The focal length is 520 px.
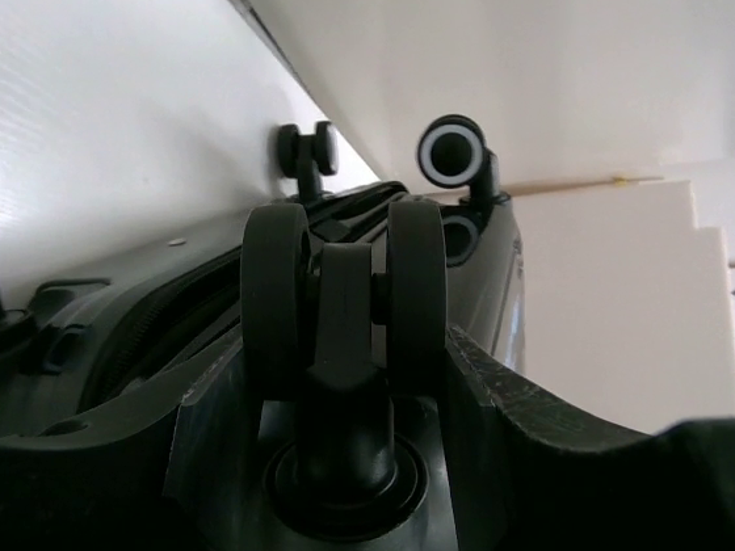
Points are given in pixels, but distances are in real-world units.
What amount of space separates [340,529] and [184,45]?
36.6 cm

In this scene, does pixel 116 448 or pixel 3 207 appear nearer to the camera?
pixel 116 448

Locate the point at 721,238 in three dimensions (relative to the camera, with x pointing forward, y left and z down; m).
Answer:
(0.751, -0.527, -0.056)

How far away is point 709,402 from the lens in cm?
71.9

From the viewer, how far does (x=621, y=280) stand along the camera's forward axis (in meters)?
0.80

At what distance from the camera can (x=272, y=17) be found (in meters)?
0.50

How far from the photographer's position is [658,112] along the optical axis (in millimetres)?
633

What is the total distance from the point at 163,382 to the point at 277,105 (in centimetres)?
45.8

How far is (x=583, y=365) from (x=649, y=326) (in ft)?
0.37

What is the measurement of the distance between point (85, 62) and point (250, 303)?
25.1 cm

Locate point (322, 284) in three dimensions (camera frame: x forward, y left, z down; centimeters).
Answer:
(13.1, 1.2, 0.2)

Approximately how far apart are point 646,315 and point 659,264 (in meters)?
0.08

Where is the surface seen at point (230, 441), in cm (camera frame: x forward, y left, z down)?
(11.2, 3.0, 3.6)

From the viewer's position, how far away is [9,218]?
0.24m

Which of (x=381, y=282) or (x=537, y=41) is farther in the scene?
(x=537, y=41)

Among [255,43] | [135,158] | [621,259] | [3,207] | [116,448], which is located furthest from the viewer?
[621,259]

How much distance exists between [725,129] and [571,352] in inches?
14.82

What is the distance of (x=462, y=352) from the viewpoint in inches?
4.58

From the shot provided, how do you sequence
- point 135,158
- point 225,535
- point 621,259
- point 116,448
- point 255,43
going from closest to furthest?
point 116,448, point 225,535, point 135,158, point 255,43, point 621,259

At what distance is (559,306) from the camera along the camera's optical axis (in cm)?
82.9

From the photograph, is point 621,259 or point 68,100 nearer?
point 68,100

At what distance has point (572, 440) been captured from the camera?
2.47 inches

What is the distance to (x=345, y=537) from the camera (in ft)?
0.39
